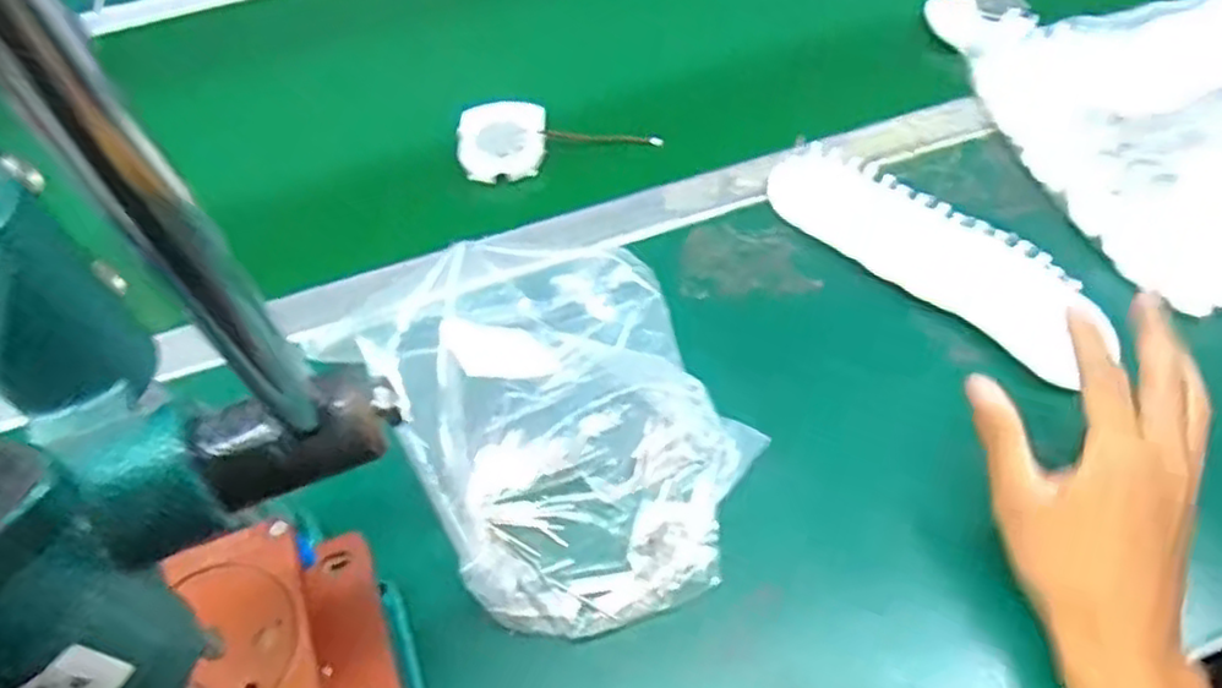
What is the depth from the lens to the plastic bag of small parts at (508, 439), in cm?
44.9
